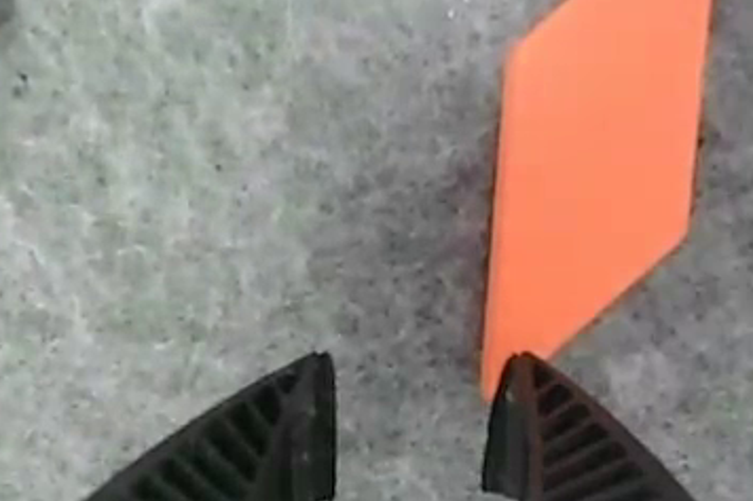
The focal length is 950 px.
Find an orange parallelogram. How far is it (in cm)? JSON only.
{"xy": [601, 94], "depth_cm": 12.6}
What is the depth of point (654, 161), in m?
0.128
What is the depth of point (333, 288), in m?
0.135
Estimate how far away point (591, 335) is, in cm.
13.8
